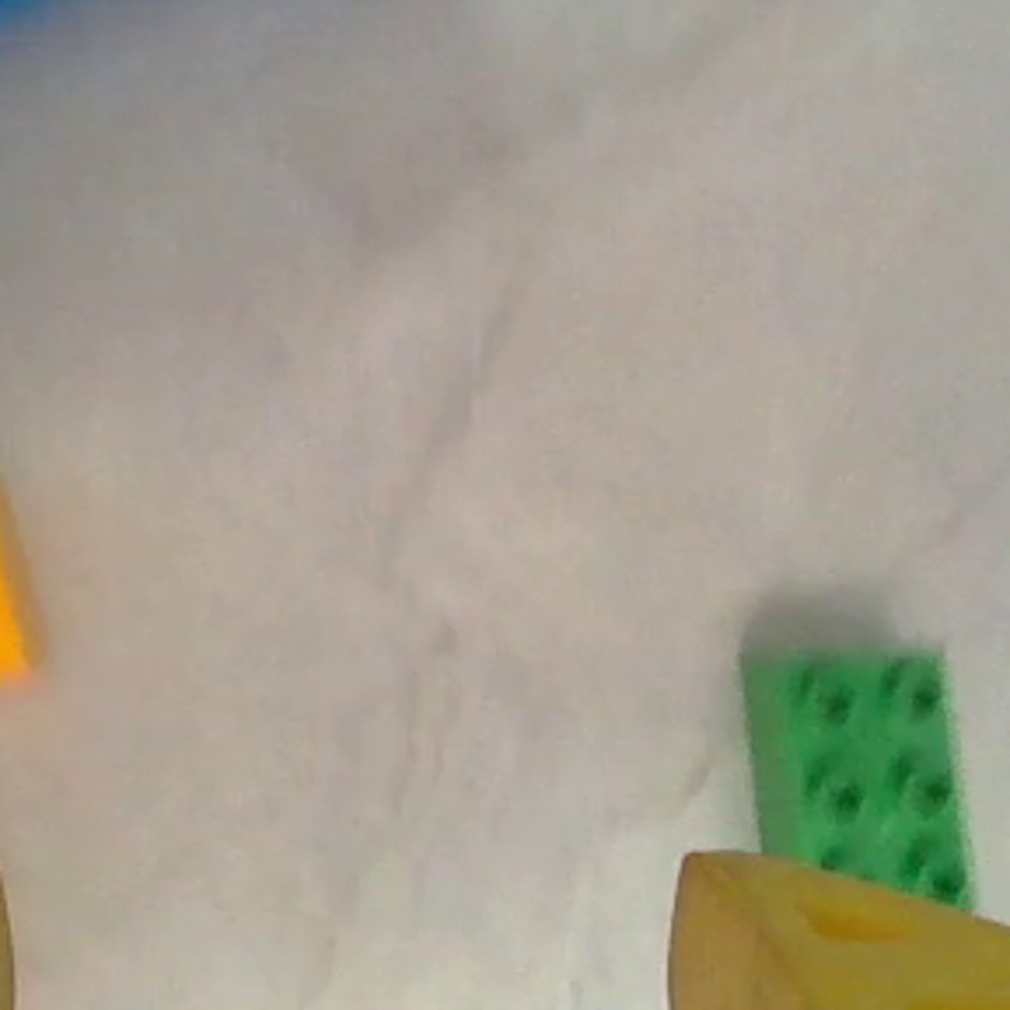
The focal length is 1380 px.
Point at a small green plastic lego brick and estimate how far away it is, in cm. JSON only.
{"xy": [854, 763], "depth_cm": 24.3}
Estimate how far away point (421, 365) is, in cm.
26.8
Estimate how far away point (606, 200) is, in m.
0.276
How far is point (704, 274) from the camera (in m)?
0.275
